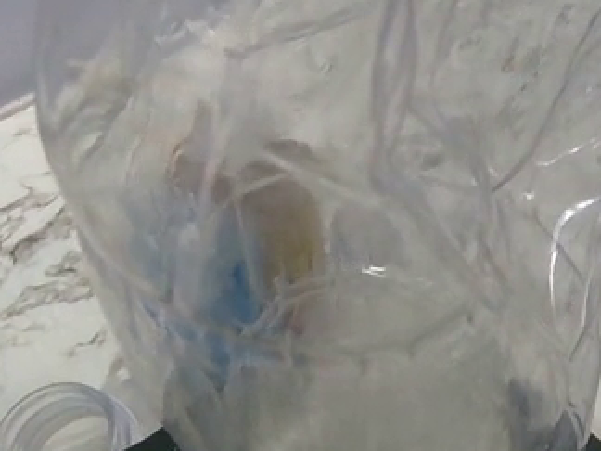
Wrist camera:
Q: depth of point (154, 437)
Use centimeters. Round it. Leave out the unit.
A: 11
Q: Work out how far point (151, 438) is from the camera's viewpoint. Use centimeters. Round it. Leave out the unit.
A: 11
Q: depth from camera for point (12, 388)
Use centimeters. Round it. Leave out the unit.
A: 48
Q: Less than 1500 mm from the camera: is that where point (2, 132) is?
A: Yes.
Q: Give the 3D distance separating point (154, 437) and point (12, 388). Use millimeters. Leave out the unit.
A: 404
